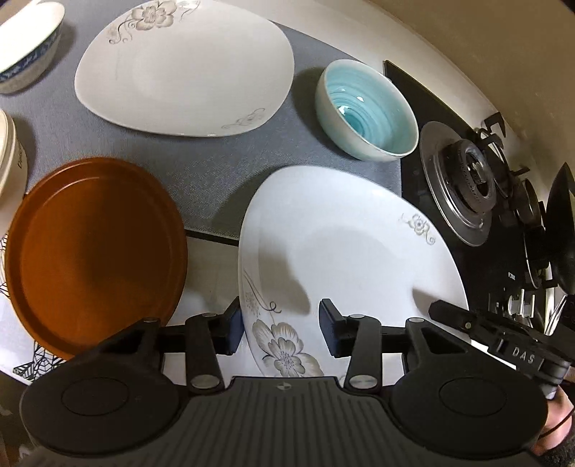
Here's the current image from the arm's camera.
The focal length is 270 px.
How far apart are the grey mat at [201, 168] and the matching plate at [187, 68] in real space, point to point? (in cm) Answer in a sentence.
=> My estimate is 11.3 cm.
is the matching plate at [187, 68] closer than 40 cm to the camera
Reply YES or NO.
=> YES.
Tell me whether the spot at [415, 337] is closer to the camera than the grey mat at [201, 168]. Reply YES or NO.
=> YES.
